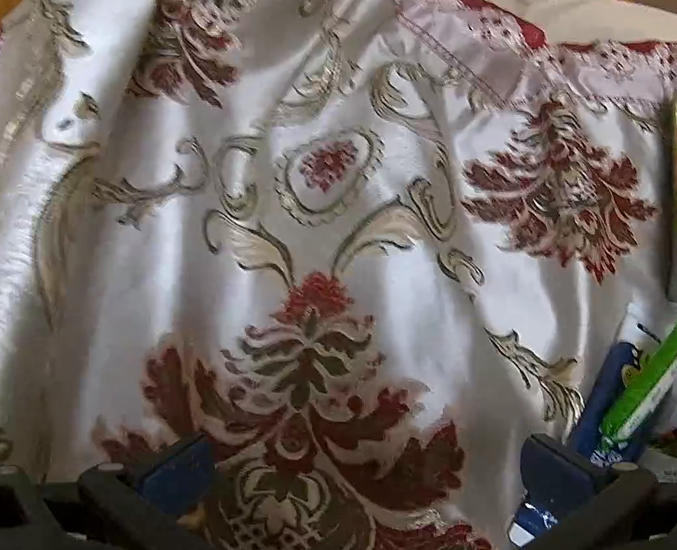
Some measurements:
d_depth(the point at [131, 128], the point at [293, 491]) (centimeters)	7.4
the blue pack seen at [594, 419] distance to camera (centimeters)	20.4
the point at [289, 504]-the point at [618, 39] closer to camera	point at [289, 504]
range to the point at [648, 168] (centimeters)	32.8
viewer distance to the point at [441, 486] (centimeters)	15.9
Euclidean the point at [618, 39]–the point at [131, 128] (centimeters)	45.5
